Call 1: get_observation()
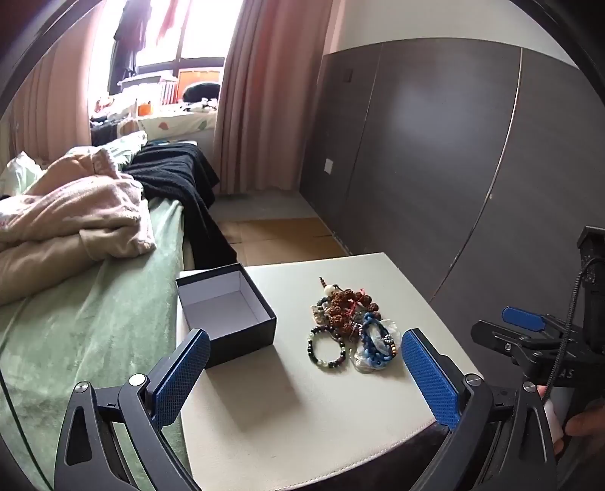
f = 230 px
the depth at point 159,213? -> Close to 0.517 meters.
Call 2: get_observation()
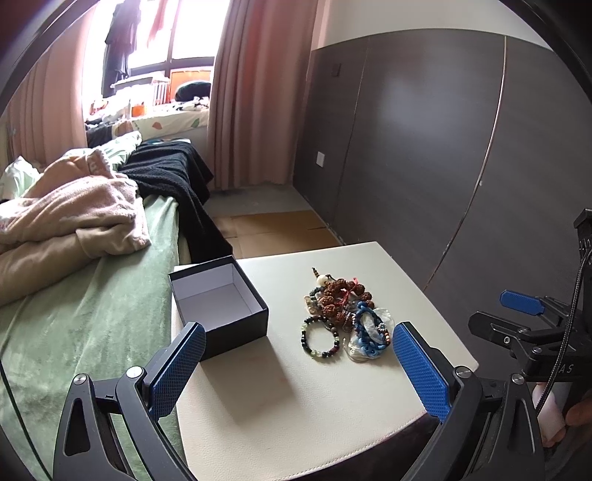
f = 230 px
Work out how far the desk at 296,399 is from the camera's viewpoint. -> Roughly 0.226 meters.
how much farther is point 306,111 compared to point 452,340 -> The gap is 1.089 meters.
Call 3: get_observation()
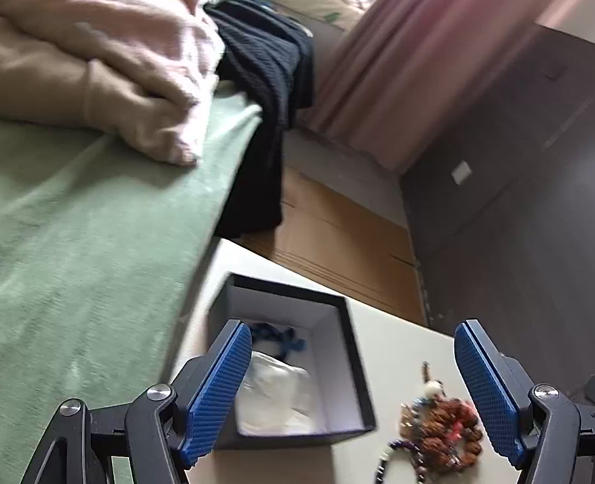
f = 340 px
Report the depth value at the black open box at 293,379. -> The camera is 0.215 meters from the black open box at 293,379.
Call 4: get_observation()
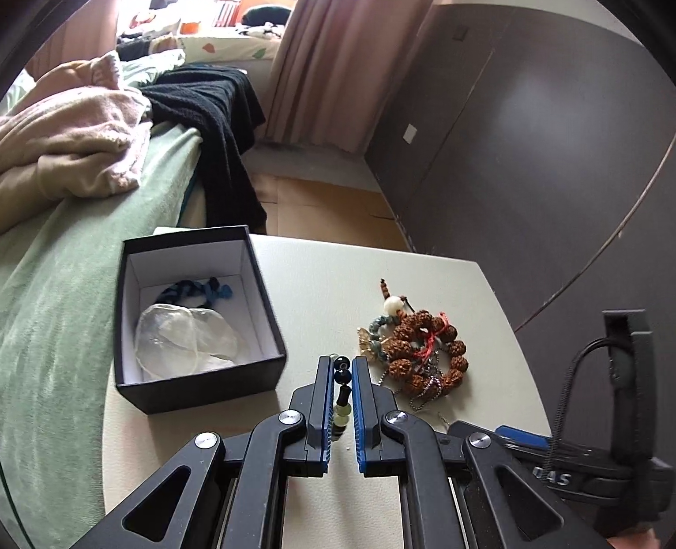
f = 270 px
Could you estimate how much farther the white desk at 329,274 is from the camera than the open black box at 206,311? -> By about 0.108 meters.
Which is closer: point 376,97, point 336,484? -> Point 336,484.
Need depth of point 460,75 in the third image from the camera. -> Approximately 1.249 meters.
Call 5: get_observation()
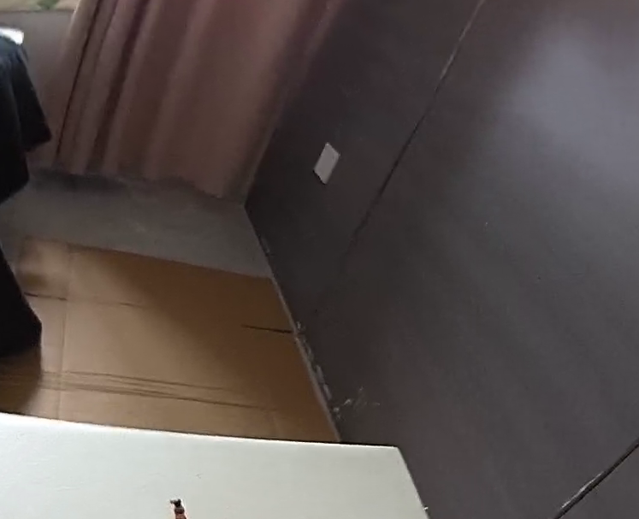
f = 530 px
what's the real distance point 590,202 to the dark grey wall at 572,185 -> It's about 0.043 meters.
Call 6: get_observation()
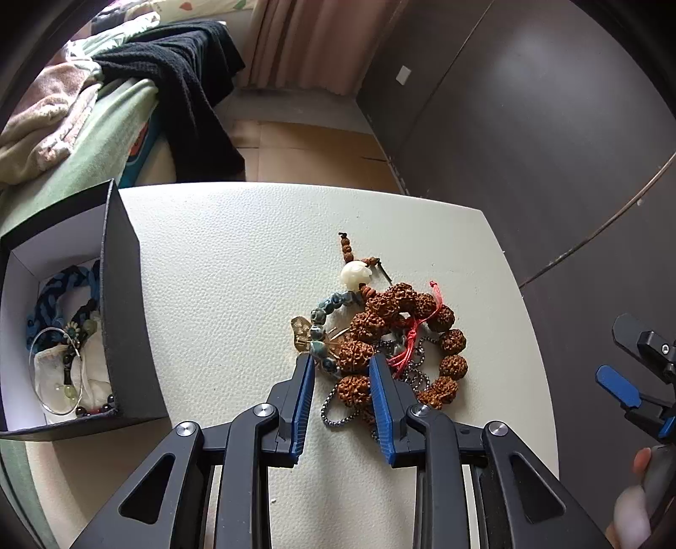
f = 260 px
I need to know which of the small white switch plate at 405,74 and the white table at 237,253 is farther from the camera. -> The small white switch plate is further.
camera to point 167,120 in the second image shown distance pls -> I'd estimate 1.173 meters.
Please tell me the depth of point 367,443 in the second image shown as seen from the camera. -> Looks like 0.183 meters.
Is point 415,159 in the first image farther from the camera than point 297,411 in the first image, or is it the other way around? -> Point 415,159 in the first image is more distant.
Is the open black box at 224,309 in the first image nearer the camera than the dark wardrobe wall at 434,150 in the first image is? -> Yes
